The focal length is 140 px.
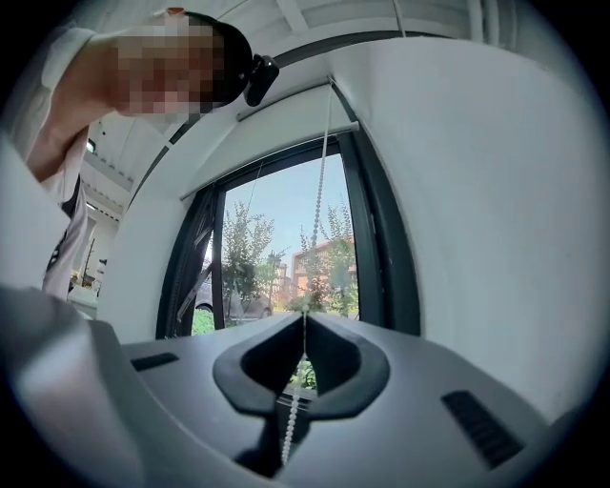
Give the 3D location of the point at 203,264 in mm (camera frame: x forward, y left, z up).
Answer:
(602, 493, -117)

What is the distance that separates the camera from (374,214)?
0.887 ft

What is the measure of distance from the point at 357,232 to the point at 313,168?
40.9 cm

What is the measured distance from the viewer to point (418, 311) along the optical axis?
0.155 meters

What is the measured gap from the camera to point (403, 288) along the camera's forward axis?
17.7 centimetres

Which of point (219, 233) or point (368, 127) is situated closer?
point (368, 127)

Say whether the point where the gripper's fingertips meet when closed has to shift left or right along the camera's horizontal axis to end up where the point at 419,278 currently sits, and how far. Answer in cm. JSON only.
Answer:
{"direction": "right", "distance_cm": 16.4}

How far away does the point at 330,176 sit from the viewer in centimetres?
52.1

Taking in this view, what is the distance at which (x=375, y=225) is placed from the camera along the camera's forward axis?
26.8 cm

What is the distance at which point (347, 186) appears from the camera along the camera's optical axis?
33.1cm

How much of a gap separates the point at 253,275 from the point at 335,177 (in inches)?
20.01

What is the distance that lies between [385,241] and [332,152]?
1.470 feet

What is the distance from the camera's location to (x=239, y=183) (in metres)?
0.659

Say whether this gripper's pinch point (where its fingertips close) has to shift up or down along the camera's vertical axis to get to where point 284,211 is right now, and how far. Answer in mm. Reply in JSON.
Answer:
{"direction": "up", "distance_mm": 170}

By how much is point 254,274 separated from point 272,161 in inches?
18.53

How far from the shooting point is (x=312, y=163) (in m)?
0.565

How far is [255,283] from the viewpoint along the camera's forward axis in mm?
551

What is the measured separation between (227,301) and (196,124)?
96.9cm

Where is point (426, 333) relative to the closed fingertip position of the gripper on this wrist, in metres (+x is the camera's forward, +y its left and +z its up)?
(0.024, -0.160, -0.065)

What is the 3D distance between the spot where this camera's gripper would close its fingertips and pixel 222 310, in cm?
67.8

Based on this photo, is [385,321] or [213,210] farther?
[213,210]

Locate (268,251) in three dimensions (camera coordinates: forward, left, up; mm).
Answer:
(552, 147, -43)

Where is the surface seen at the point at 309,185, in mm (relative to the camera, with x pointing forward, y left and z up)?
(549, -14, 218)

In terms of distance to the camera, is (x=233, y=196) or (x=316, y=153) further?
(x=233, y=196)

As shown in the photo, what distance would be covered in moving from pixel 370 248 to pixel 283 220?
380 mm

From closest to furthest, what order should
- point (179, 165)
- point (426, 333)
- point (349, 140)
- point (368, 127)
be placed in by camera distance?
1. point (426, 333)
2. point (368, 127)
3. point (349, 140)
4. point (179, 165)

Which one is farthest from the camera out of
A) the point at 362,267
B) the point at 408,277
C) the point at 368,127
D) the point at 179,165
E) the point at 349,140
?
the point at 179,165
